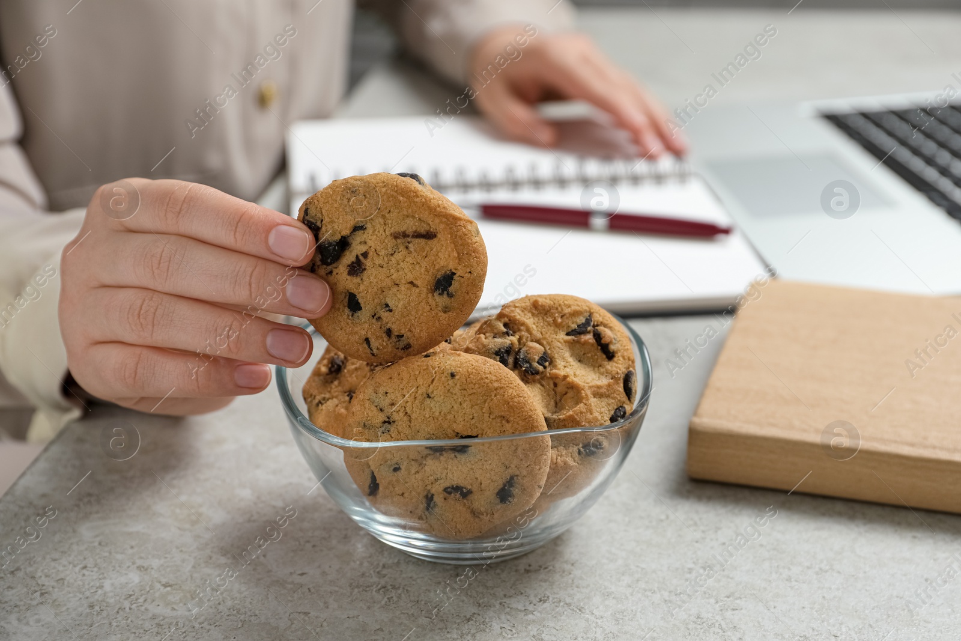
Before I do anything, I need to know how wide the chocolate chip cookie at x=459, y=466 is. (Unit: mm) Use a full sentence.
Answer: Measured across, the chocolate chip cookie at x=459, y=466 comes to 59 mm.
Farther one, the chocolate chip cookie at x=459, y=466 or the burgundy pen? Use a full sentence.
Answer: Ranking the chocolate chip cookie at x=459, y=466 and the burgundy pen by depth, the farther comes out as the burgundy pen.
Could you tell me the width of the bowl of cookies at x=451, y=384? (Unit: mm) Use a full sentence.
Answer: The bowl of cookies at x=451, y=384 has a width of 120 mm.
